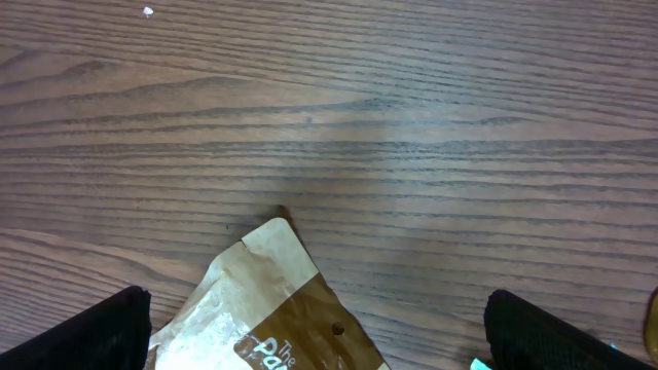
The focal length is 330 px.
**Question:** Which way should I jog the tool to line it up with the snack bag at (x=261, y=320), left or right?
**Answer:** Left.

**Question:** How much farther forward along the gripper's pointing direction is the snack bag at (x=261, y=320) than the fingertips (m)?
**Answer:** Approximately 0.063m.

